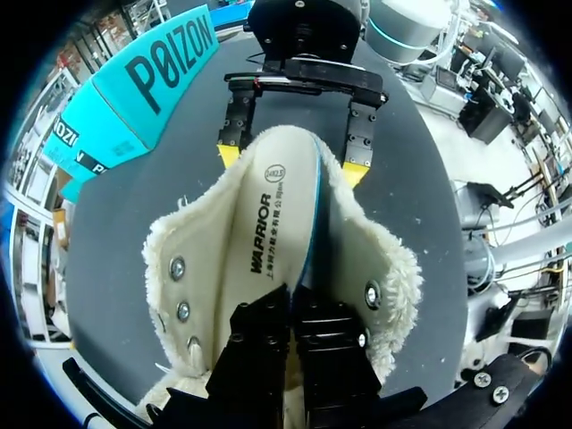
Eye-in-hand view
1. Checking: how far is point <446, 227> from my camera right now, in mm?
153 millimetres
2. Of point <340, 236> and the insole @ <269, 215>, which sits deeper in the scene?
the insole @ <269, 215>
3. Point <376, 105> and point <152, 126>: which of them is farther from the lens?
point <152, 126>
